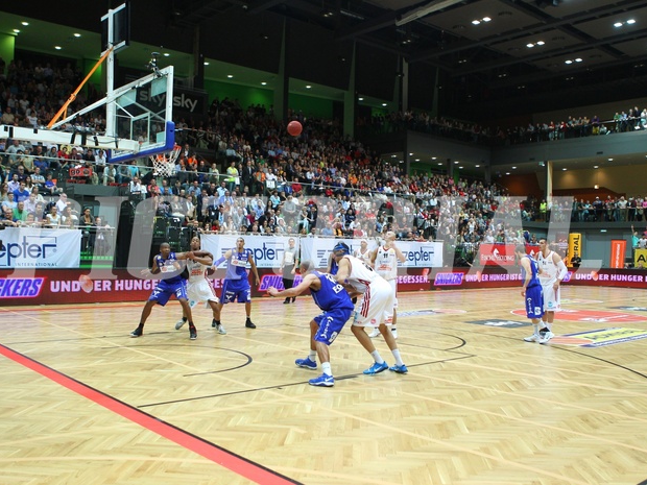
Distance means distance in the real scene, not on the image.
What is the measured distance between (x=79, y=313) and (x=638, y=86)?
149ft

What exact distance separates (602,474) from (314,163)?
2756 cm

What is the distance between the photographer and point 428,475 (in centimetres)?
480

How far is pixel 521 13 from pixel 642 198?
21437mm

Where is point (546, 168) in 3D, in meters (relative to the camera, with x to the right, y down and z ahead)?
(16.84, -5.61, 45.03)

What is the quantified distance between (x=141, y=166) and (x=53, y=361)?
34.8ft

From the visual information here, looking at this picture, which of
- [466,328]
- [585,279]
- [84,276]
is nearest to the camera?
[466,328]

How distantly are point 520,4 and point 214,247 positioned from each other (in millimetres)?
23475

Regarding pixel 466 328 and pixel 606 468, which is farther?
pixel 466 328

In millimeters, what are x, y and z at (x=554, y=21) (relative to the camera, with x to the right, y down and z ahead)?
(13309, -12749, 34307)

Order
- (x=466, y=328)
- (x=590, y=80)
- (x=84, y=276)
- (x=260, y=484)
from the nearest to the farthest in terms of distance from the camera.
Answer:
(x=260, y=484), (x=466, y=328), (x=84, y=276), (x=590, y=80)

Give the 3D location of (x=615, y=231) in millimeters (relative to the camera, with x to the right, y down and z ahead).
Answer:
(19332, -760, 39594)

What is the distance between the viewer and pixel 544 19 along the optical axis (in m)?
34.4

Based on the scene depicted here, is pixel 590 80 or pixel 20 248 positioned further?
pixel 590 80

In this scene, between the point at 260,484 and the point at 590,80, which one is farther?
the point at 590,80

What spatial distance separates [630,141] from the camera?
40.1 m

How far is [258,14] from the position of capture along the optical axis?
113ft

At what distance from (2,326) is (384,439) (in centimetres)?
1030

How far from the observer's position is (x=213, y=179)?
839 inches

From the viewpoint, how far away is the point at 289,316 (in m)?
16.3

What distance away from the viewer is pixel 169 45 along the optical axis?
3101cm

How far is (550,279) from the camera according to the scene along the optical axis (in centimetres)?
1230

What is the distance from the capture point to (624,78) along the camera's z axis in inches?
1823
